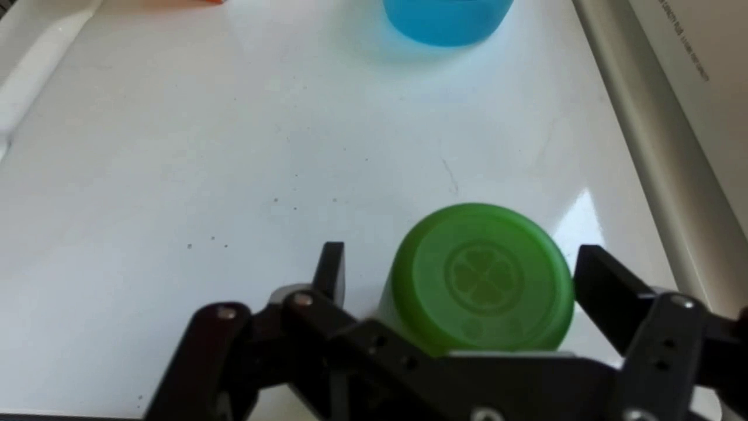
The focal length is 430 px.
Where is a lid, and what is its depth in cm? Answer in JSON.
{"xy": [484, 288], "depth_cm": 12.9}
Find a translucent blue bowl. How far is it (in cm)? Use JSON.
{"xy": [442, 22], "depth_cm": 32.5}
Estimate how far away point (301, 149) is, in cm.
29.0
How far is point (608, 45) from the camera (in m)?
0.342
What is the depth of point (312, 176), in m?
0.278
